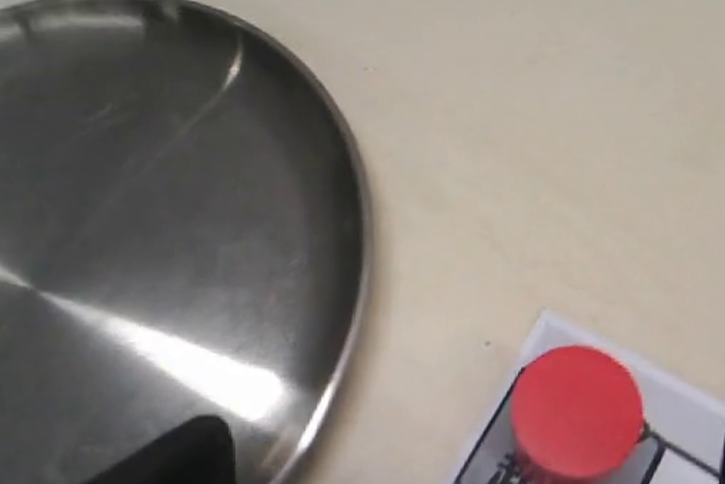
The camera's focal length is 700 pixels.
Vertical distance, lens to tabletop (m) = 0.235
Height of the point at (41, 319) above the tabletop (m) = 0.000
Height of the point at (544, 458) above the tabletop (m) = 0.054
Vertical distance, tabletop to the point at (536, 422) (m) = 0.055
